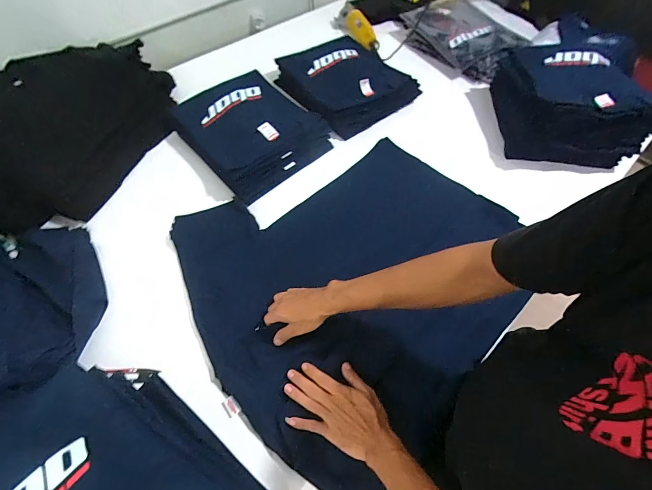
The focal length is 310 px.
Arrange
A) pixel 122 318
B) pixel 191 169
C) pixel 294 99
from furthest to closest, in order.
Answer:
pixel 294 99 > pixel 191 169 > pixel 122 318

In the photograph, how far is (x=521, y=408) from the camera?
21.09 inches

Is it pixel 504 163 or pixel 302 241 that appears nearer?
pixel 302 241

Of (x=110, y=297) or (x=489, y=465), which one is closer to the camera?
(x=489, y=465)

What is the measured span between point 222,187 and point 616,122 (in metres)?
1.010

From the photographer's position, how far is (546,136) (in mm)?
832

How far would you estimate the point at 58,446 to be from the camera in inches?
16.34

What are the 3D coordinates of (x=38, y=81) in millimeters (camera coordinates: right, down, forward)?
(-700, -398, 759)

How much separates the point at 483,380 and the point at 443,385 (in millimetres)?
69

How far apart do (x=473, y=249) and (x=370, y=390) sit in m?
0.296

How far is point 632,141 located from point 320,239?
32.39 inches

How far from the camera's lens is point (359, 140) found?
35.94 inches

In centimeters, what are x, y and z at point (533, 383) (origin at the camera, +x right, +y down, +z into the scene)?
(35.6, 23.8, 53.5)

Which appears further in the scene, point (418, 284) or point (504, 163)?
point (504, 163)

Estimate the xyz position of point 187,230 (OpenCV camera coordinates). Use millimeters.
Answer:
(-309, -33, 695)

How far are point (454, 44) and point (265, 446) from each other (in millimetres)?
1247

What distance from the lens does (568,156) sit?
842 millimetres

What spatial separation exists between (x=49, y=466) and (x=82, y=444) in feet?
0.119

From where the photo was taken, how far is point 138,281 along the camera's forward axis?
666 mm

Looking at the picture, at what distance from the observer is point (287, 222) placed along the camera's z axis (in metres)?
0.738

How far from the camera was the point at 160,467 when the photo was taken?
0.440 metres

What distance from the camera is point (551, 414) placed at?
1.698 ft

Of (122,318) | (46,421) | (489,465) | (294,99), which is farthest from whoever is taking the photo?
(294,99)
